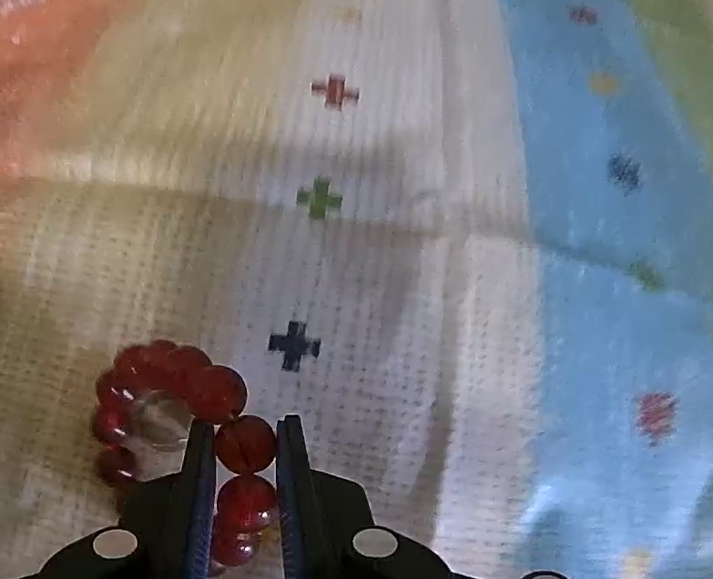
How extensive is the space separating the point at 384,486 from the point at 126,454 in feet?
0.257

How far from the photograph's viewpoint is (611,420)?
188 millimetres

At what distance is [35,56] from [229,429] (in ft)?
0.718

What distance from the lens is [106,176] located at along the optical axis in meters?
0.198

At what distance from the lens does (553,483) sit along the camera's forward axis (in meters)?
0.174

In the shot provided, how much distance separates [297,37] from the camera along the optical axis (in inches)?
9.63

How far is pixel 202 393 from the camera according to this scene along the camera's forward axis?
12.2 cm

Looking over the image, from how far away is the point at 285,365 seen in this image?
0.176 metres

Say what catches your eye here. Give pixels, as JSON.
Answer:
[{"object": "red bead bracelet", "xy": [219, 439]}]

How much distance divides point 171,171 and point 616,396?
188 mm

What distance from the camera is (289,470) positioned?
0.325ft

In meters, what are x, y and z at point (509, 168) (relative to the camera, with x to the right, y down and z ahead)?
(0.066, -0.050, 0.227)

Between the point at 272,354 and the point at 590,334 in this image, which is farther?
the point at 590,334

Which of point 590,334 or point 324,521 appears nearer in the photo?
point 324,521

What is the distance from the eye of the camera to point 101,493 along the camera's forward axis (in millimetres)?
151

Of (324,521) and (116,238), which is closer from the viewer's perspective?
(324,521)

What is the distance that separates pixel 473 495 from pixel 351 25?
216 millimetres

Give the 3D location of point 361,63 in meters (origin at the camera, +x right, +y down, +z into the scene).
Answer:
(0.005, -0.103, 0.242)
